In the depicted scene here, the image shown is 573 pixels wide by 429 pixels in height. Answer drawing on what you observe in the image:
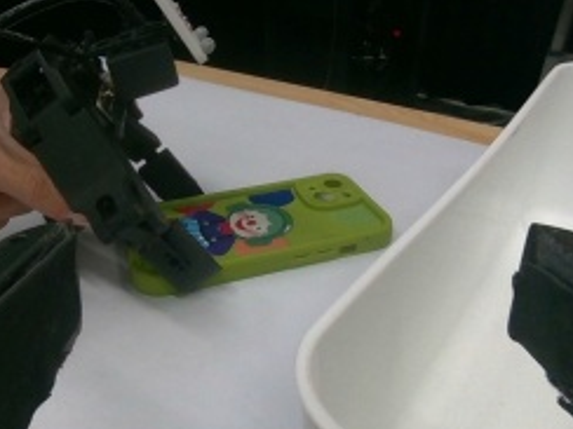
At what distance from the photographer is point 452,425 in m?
0.199

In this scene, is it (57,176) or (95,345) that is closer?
(57,176)

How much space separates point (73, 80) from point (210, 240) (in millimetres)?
113

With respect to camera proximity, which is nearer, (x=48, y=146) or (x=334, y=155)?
(x=48, y=146)

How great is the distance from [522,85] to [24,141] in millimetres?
2134

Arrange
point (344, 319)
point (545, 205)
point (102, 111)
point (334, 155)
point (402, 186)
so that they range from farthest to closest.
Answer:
point (334, 155)
point (402, 186)
point (545, 205)
point (102, 111)
point (344, 319)

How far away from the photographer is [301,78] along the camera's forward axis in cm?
167.3

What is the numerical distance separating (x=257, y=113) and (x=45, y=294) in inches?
16.62

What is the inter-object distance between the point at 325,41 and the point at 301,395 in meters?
1.589

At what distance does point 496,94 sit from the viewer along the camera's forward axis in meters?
2.097

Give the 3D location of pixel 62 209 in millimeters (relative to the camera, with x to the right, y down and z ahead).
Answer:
(-108, -2, 236)

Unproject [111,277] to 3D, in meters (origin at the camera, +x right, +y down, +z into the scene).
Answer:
(-0.096, 0.035, 0.272)

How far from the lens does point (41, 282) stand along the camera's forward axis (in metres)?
0.074

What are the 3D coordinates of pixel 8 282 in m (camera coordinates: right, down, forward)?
(-0.039, 0.010, 0.068)

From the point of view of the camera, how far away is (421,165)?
0.394 metres

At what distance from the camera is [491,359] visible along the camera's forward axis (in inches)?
8.93

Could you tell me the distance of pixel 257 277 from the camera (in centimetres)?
27.6

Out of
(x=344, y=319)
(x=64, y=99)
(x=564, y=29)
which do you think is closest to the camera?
(x=344, y=319)

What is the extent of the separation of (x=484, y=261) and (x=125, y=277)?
0.184m

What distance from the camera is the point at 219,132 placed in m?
0.444

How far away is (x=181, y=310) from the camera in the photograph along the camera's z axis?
0.828 feet

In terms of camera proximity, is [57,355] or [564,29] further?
[564,29]

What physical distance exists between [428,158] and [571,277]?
332 mm
